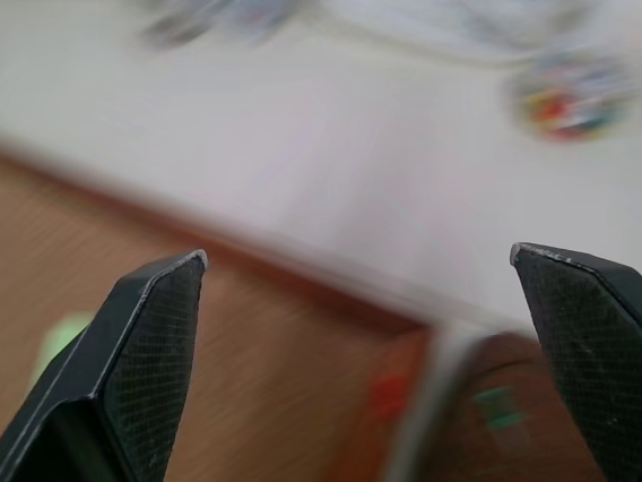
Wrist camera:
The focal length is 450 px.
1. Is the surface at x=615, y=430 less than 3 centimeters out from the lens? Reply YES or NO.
NO.
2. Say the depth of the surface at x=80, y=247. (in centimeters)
Somewhere near 22.9 centimeters.
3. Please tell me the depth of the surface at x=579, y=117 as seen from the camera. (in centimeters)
I'd estimate 28.0 centimeters.
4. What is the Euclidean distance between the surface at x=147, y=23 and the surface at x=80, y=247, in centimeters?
The distance is about 28.2 centimeters.
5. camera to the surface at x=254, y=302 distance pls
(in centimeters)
20.7 centimeters or so.
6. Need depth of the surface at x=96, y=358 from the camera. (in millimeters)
Somewhere near 60 millimeters.
